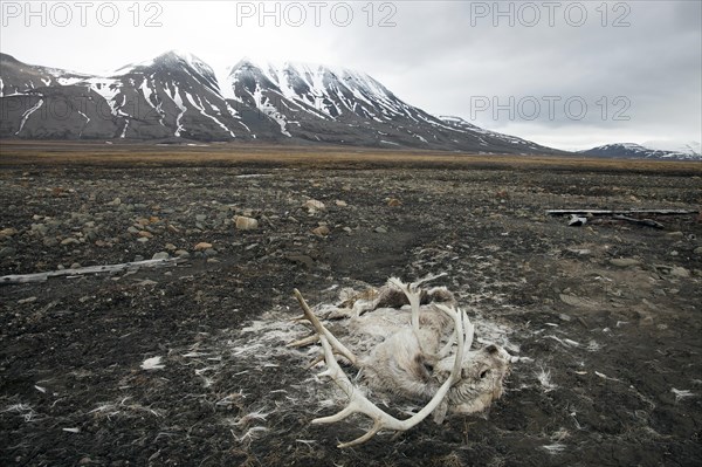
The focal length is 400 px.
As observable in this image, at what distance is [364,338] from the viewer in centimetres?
471

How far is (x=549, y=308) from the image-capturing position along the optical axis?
5691 mm

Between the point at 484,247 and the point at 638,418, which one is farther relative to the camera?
the point at 484,247

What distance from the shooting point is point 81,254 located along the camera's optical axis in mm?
7508

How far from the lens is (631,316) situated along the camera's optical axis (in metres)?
5.38

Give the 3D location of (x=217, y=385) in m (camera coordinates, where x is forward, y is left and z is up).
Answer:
(3.95, 1.31, -1.49)

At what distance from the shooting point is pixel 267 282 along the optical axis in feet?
21.7

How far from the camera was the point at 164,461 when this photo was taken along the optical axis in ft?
10.0

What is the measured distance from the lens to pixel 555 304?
19.1ft

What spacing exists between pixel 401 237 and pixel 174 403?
22.4 ft

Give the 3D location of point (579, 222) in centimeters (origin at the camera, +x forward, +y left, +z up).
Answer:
(1107, -629, 29)

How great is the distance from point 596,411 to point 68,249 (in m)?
8.73

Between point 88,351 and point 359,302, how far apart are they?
10.6 ft

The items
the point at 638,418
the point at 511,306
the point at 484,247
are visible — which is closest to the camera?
the point at 638,418

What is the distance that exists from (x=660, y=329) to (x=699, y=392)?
1312 millimetres

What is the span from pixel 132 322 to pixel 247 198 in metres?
9.42

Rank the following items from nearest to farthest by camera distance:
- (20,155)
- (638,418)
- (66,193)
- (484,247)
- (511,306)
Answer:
1. (638,418)
2. (511,306)
3. (484,247)
4. (66,193)
5. (20,155)

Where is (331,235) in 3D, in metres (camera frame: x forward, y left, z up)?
(9.51, 0.46, -0.06)

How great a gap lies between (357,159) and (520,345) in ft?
158

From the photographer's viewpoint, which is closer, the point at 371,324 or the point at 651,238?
the point at 371,324

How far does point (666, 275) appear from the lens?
6879mm

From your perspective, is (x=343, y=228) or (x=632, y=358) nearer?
(x=632, y=358)

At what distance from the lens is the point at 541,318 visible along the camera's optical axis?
5371mm
